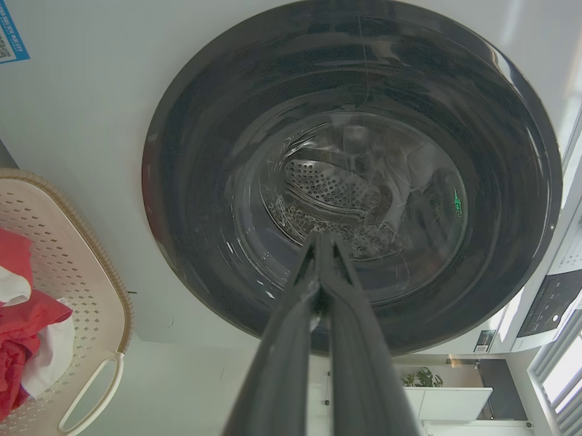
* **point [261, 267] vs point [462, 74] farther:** point [261, 267]
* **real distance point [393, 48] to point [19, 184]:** 409 millimetres
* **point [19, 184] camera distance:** 341 millimetres
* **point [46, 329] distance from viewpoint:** 407 millimetres
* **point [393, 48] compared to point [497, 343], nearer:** point [393, 48]
